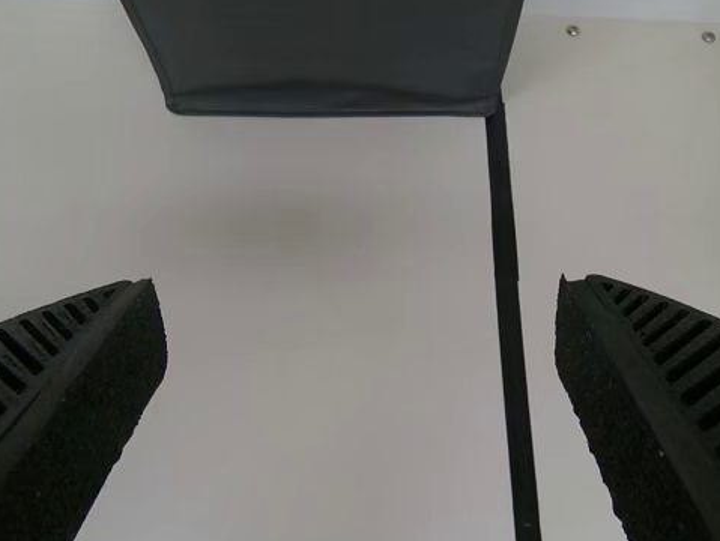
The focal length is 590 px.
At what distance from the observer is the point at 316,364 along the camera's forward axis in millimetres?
442

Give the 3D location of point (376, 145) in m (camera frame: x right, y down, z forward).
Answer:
(0.015, -0.111, 0.519)

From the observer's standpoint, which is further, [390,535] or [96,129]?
[96,129]

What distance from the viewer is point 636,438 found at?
78 millimetres

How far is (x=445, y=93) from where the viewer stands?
510 millimetres

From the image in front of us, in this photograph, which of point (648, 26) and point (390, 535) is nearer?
point (390, 535)

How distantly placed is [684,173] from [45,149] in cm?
56.0

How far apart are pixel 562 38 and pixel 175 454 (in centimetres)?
50.8

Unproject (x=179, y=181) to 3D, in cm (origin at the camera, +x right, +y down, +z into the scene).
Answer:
(-15.1, -7.6, 50.8)

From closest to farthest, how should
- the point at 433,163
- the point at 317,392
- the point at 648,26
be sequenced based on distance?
the point at 317,392 → the point at 433,163 → the point at 648,26

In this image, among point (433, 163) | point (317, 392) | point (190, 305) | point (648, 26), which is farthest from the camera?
point (648, 26)

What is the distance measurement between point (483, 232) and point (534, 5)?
0.852ft

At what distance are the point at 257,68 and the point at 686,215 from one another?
382 millimetres

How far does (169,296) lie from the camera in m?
0.466

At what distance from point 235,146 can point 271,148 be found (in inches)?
1.24

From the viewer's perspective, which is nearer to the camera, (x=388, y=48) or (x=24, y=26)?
(x=388, y=48)

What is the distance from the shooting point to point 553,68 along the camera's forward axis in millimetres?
552

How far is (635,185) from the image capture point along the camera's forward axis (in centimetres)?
49.8

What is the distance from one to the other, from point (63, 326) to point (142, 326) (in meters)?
0.014

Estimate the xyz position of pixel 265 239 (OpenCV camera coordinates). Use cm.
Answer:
(-7.6, -2.5, 48.4)

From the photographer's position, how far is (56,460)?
0.081m

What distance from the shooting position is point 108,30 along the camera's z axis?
0.576 meters

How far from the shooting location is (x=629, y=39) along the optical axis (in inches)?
22.28
